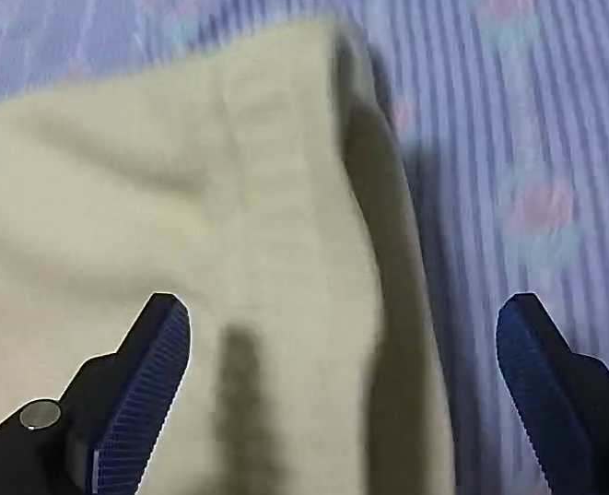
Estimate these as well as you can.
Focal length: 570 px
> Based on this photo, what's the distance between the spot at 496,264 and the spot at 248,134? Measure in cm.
8.6 cm.
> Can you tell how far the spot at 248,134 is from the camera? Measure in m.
0.158 m.
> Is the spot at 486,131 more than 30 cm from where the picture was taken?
No.
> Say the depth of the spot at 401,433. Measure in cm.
14.0 cm.
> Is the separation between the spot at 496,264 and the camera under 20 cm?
Yes.
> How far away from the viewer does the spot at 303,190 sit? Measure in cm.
14.8 cm.
